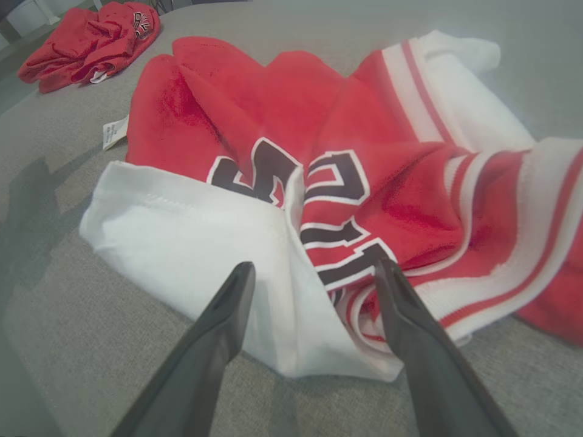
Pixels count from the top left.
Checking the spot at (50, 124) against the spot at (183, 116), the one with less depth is the spot at (183, 116).
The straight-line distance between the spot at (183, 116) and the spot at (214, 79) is 0.037 meters.
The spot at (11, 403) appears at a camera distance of 0.176 meters.
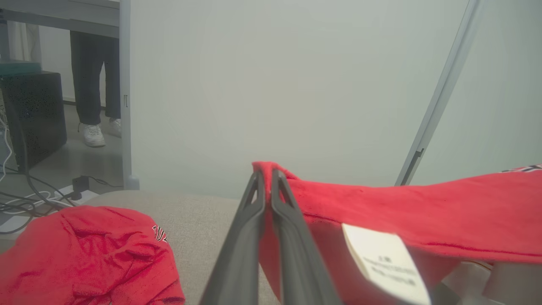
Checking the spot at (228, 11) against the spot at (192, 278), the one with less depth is the spot at (192, 278).
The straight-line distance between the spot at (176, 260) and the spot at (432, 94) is 0.858 meters.
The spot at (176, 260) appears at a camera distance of 0.268 meters.
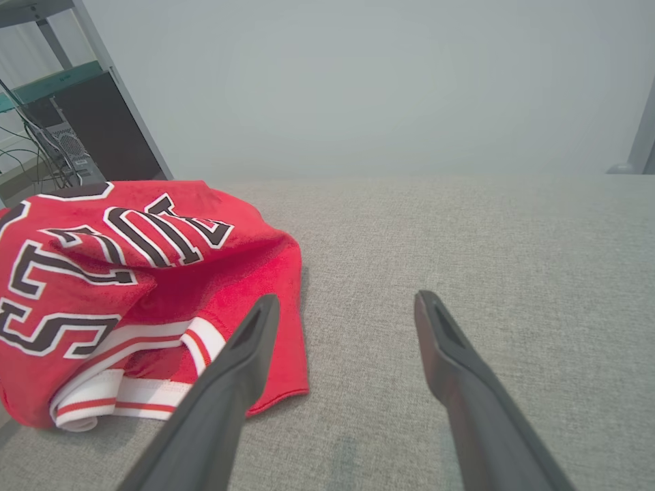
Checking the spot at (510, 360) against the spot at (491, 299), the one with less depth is the spot at (510, 360).
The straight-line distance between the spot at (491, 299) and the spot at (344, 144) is 0.523 meters.
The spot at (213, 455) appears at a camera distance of 0.063 meters.
